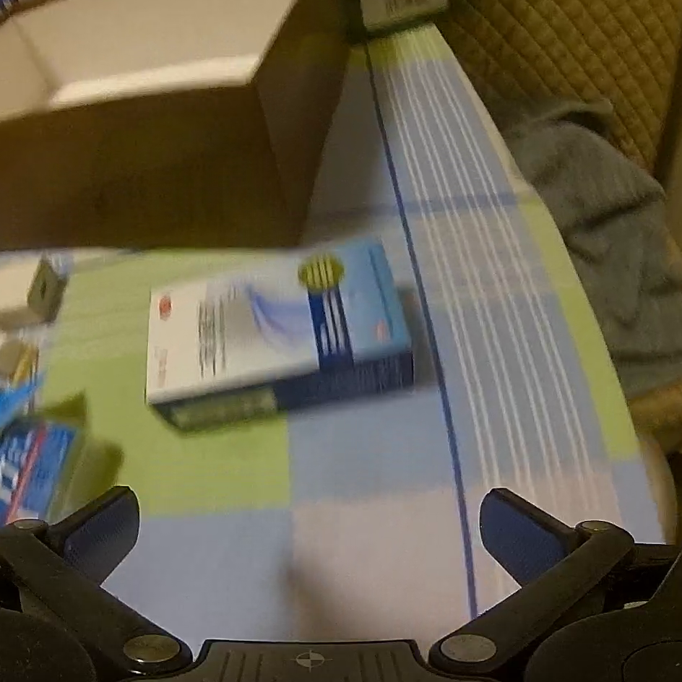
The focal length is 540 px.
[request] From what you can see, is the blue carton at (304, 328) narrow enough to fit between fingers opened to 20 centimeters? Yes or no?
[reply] Yes
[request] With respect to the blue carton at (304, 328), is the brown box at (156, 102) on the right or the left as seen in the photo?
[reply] Left
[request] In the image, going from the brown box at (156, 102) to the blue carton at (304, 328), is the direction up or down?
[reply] Down
